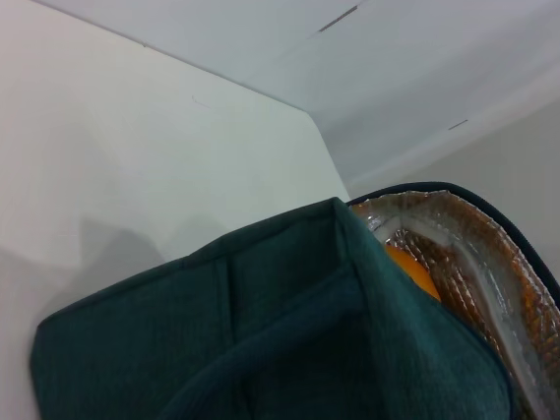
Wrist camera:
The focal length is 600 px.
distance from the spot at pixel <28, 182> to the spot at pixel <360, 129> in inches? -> 28.5 in
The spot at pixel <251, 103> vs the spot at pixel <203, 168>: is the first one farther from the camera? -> yes
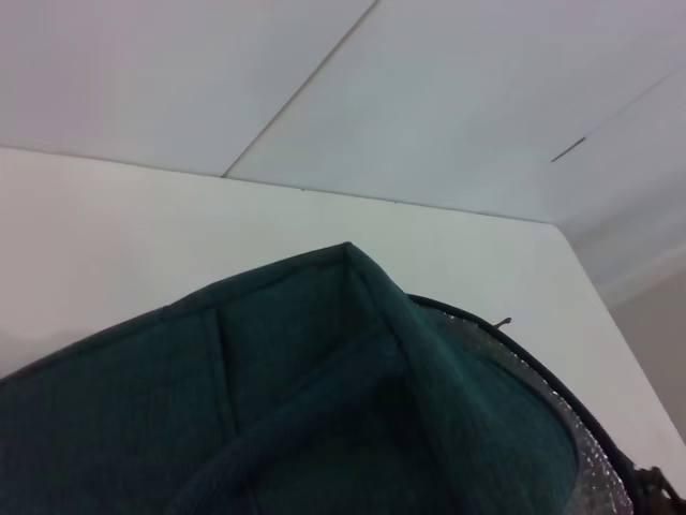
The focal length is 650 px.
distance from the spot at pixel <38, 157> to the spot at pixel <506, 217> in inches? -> 23.0 in
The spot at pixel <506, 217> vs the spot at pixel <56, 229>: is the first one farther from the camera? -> yes
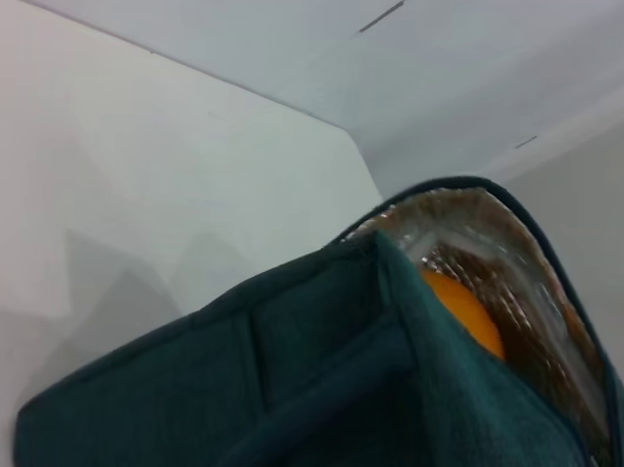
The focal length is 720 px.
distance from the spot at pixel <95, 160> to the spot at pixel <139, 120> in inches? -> 2.7 in
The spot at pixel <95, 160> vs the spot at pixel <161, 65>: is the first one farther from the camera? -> no
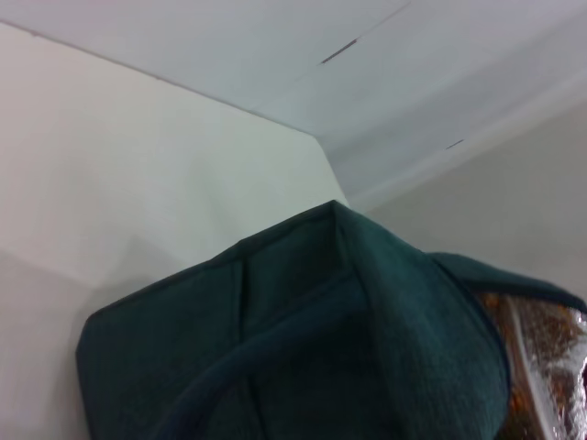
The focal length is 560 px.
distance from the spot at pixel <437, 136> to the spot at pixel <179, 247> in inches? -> 30.5 in
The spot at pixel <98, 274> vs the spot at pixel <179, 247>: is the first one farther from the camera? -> no
